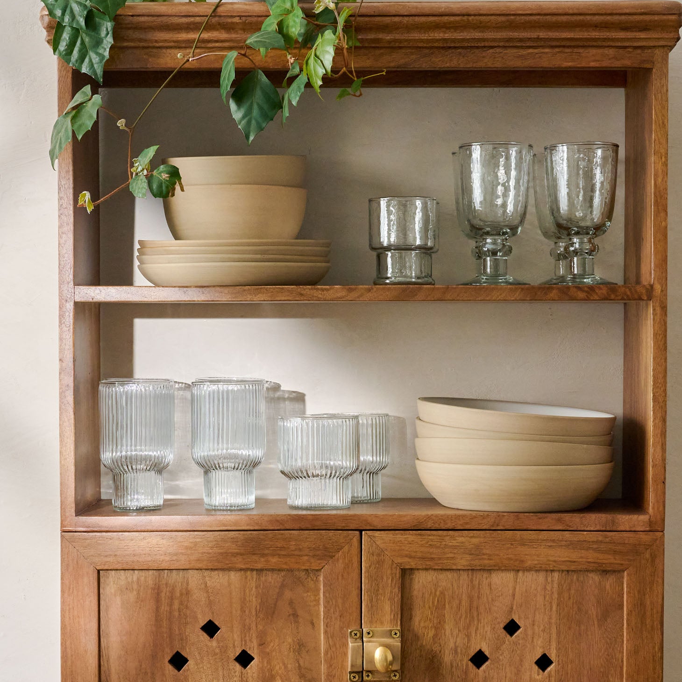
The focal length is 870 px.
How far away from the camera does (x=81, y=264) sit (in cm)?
137

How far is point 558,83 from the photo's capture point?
151 centimetres

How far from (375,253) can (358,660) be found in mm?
650

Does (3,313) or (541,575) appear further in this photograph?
(3,313)

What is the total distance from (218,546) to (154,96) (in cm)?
65

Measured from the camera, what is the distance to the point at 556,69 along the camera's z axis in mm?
1339

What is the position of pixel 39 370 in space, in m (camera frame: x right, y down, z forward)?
(-0.54, 0.05, 1.58)

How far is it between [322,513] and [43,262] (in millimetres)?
703

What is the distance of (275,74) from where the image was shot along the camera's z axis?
1.36m

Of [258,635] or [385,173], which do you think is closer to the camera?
[258,635]

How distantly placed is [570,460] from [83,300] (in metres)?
0.77

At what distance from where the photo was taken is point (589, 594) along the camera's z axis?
4.15ft

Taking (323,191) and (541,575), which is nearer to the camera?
(541,575)

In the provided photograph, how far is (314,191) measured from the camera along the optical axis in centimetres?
155

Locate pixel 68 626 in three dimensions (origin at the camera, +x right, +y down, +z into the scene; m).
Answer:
(-0.41, 0.43, 1.29)

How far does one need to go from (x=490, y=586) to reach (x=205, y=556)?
16.8 inches

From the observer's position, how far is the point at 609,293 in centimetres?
126

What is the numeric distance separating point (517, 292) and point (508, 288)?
14mm

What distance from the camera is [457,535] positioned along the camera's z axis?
1.27 meters

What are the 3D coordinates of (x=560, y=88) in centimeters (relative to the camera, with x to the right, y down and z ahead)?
(38, -44, 153)

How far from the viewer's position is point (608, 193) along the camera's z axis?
51.9 inches
